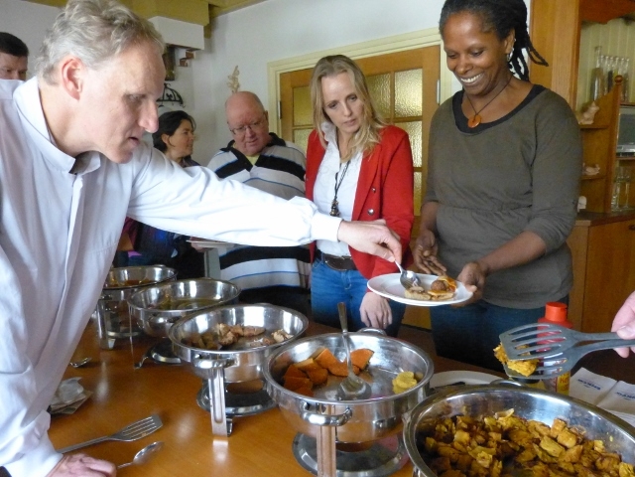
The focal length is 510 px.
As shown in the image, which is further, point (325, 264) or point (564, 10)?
point (564, 10)

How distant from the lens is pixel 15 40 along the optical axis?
227 centimetres

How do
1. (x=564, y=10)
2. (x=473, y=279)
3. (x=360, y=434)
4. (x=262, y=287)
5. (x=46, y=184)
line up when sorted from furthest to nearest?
(x=564, y=10) > (x=262, y=287) > (x=473, y=279) > (x=46, y=184) > (x=360, y=434)

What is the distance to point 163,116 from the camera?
2.75 meters

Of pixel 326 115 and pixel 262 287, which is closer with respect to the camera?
pixel 326 115

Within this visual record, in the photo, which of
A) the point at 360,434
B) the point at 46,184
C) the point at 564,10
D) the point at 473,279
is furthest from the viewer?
the point at 564,10

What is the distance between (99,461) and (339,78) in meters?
1.32

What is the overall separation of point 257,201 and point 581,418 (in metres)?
0.89

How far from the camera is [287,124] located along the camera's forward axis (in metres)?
4.18

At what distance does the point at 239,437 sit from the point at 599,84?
11.1 feet

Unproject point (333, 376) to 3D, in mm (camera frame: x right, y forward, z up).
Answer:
(36, 1130, -302)

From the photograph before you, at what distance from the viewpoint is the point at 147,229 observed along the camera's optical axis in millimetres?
2400

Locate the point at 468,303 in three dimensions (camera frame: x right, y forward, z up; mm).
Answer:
(447, 1517, -192)

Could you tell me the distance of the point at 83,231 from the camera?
3.83 ft

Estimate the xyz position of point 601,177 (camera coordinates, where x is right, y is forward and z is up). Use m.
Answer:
(1.85, 3.34, 0.40)

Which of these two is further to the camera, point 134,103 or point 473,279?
point 473,279

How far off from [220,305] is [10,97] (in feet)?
2.37

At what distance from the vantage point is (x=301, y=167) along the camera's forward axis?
2.33 m

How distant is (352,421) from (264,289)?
1.39 m

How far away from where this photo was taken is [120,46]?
961 millimetres

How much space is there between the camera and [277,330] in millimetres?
1372

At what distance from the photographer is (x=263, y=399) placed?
1196 millimetres

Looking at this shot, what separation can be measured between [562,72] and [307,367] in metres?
2.57
